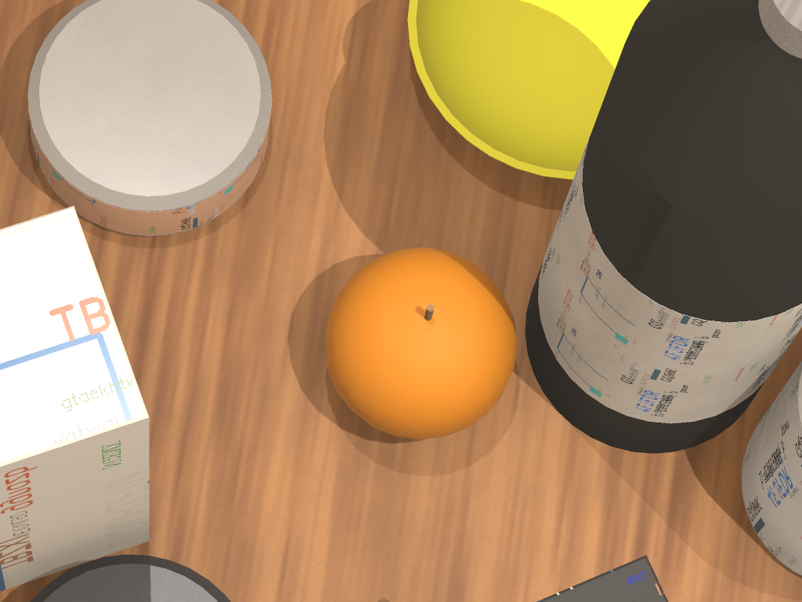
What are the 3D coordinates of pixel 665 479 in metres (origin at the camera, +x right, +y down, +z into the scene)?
(0.093, 0.062, 1.104)

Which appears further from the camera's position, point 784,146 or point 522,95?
point 522,95

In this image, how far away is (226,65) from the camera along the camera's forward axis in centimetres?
110.1

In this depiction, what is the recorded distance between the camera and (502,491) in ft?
3.603

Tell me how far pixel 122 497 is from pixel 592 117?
0.241 meters

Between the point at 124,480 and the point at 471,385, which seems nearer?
the point at 124,480

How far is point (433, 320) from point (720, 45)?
0.222 m

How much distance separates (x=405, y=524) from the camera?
109.2 centimetres

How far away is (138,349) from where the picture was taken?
3.622 feet

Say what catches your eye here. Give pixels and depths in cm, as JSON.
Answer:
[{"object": "can", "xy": [149, 113], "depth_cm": 109.4}]

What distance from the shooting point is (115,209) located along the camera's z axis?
1090mm

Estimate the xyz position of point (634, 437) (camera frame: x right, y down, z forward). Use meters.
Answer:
(0.081, 0.047, 1.090)

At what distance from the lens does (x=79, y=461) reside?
951mm

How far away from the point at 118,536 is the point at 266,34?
0.657ft

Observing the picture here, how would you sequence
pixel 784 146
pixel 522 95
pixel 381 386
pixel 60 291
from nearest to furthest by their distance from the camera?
pixel 784 146
pixel 60 291
pixel 381 386
pixel 522 95

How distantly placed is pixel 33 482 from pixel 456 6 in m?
0.281

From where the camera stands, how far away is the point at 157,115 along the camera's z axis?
3.588 ft

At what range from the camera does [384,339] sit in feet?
3.450
